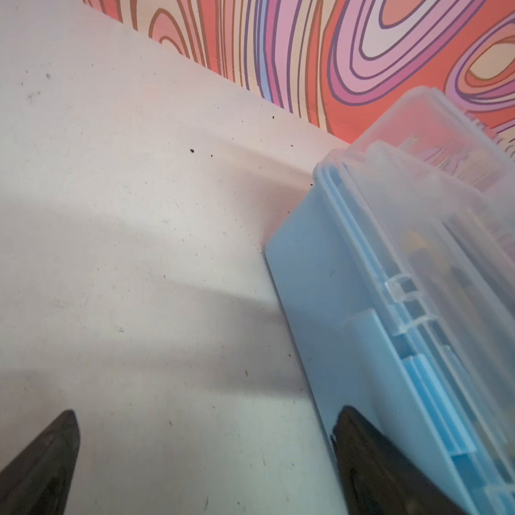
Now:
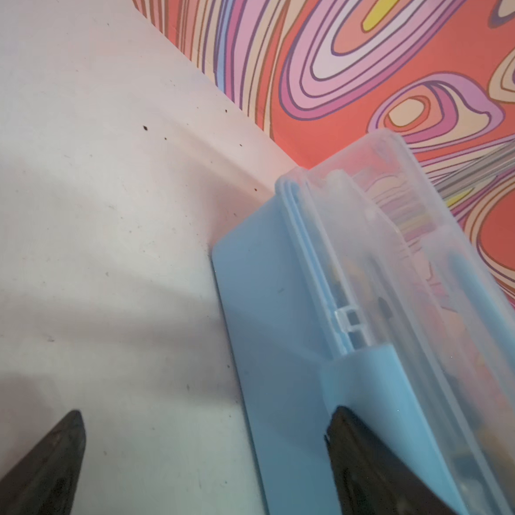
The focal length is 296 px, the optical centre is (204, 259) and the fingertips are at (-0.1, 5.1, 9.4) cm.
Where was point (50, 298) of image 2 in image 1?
[117, 313]
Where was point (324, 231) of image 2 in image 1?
[365, 205]
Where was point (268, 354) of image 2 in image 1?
[327, 338]
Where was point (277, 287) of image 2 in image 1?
[328, 270]
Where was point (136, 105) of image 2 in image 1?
[182, 133]
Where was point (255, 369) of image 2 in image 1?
[316, 355]
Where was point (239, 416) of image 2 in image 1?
[306, 403]
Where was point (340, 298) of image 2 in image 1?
[390, 268]
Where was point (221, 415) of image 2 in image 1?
[284, 401]
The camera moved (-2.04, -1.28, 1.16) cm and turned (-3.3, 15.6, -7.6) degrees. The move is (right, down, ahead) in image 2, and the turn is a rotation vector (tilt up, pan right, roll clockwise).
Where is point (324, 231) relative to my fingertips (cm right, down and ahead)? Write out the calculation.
Match in image 1: (365, 205)
Lens distortion: small
With the camera's turn undone = (365, 205) rotated by (3.3, -15.6, 7.6) degrees = (279, 208)
Parallax in x = 279 - 324 = -45 px
Pixels from centre = 279 - 204 = 75 px
Depth = (focal length · move right - pixels from centre · move ahead) / parallax = (296 · (-2.04) - 75 · 1.16) / (-45) = (-603.84 - 87) / (-45) = -690.84 / (-45) = 15.4 cm
Right of the camera = (x - centre x) · depth / focal length = (324 - 204) · 15.4 / 296 = 6.2 cm
Down from the camera = (y - centre y) · depth / focal length = (231 - 259) · 15.4 / 296 = -1.5 cm
Offset = (right, down, depth) - fingertips = (6.2, -1.5, 15.4) - (-0.1, 5.1, 9.4) = (6.3, -6.6, 6.0) cm
If I closed now, would that point be between the fingertips? no
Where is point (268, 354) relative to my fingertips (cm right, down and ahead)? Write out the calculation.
Match in image 1: (327, 338)
Lens distortion: small
With the camera's turn undone = (327, 338) rotated by (3.3, -15.6, 7.6) degrees = (230, 325)
Parallax in x = 230 - 268 = -38 px
Pixels from centre = 230 - 204 = 26 px
Depth = (focal length · move right - pixels from centre · move ahead) / parallax = (296 · (-2.04) - 26 · 1.16) / (-38) = (-603.84 - 30.16) / (-38) = -634 / (-38) = 16.7 cm
Right of the camera ≈ 3.6 cm
Down from the camera ≈ 5.0 cm
Offset = (right, down, depth) - fingertips = (3.6, 5.0, 16.7) - (-0.1, 5.1, 9.4) = (3.7, -0.1, 7.3) cm
If I closed now, would that point be between the fingertips? no
